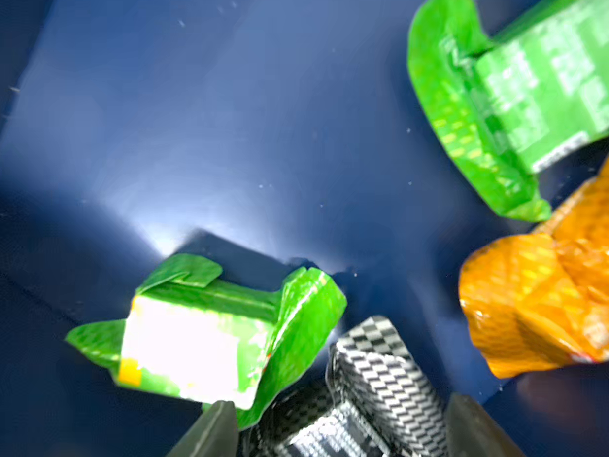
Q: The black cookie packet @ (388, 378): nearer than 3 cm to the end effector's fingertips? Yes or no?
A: Yes
